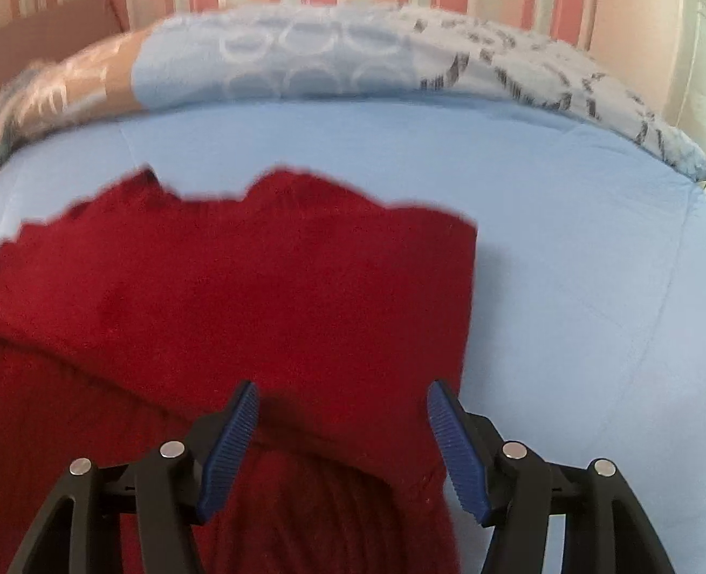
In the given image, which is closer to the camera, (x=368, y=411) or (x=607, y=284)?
(x=368, y=411)

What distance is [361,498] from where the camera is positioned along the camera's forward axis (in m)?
0.11

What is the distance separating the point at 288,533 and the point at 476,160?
354 millimetres

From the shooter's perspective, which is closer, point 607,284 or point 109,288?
point 109,288

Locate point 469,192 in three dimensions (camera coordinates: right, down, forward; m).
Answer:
(0.103, -0.084, 0.274)

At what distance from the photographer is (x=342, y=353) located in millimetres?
141

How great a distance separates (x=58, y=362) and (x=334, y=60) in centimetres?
49.9

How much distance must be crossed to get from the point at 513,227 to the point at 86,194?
0.45 m

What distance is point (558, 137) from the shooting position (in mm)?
403

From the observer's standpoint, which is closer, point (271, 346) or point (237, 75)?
point (271, 346)

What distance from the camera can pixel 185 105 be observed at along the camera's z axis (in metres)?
0.47

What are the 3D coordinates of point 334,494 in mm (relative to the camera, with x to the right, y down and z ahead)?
(-7, 80, 111)

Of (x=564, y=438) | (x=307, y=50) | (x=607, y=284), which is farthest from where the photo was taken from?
(x=307, y=50)

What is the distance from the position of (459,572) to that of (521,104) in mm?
569

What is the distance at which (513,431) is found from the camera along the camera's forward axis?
0.451 feet

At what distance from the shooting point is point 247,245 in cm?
18.6

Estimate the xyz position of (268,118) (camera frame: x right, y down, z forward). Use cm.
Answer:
(-11.1, -22.7, 39.7)

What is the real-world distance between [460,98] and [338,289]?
17.21 inches

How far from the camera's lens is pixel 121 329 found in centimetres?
14.5

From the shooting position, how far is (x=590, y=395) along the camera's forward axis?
0.15 meters

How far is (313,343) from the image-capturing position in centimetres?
14.4

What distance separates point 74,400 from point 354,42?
540 millimetres

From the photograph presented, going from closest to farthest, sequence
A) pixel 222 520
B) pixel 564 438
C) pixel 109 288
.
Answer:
pixel 222 520 → pixel 564 438 → pixel 109 288
